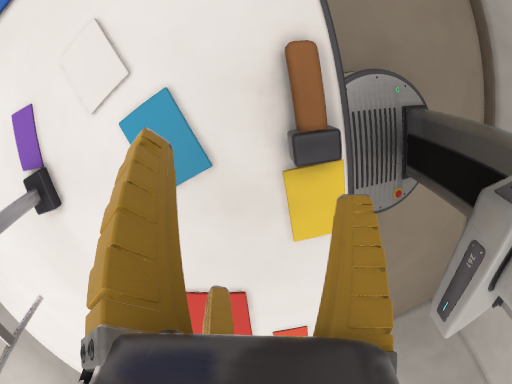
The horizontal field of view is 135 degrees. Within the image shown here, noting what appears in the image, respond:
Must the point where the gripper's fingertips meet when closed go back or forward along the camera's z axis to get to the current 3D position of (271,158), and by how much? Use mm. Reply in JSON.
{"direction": "forward", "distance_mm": 75}

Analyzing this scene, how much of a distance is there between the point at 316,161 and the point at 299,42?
0.339 feet

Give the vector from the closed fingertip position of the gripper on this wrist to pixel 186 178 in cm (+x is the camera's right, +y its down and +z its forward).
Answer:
(-6.1, -3.3, 7.6)

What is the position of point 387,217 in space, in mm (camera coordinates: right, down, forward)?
(773, 150, 1115)

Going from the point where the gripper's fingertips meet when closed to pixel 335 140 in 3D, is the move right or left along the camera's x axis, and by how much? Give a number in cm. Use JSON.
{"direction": "right", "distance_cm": 7.7}

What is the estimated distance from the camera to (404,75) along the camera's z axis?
781 millimetres

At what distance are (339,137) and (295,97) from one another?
0.166ft

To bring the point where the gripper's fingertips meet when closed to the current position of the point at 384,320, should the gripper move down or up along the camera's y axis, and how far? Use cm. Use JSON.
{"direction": "down", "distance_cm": 1.9}

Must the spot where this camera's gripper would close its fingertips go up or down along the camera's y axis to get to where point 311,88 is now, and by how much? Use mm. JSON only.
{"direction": "up", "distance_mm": 105}

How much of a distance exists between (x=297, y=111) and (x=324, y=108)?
24 mm

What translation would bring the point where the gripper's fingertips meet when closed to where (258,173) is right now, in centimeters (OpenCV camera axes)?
(1.1, -3.8, 8.1)

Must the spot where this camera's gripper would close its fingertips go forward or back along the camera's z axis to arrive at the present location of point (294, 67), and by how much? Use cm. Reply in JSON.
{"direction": "forward", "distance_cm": 2.1}

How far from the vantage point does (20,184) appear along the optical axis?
0.668 feet

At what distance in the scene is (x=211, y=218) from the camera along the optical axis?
0.771 feet

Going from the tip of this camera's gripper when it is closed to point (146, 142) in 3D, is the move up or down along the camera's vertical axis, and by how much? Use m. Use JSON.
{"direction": "up", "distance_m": 0.042}

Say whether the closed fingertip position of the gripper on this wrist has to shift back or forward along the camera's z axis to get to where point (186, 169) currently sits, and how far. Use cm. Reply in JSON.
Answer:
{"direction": "forward", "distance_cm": 7.2}

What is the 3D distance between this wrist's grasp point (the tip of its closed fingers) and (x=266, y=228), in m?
0.113

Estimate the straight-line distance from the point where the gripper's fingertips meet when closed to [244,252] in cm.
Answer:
13.4

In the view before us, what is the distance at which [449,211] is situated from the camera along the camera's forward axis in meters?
1.134

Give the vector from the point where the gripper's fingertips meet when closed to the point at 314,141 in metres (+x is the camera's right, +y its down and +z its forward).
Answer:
(0.057, -0.062, 0.041)
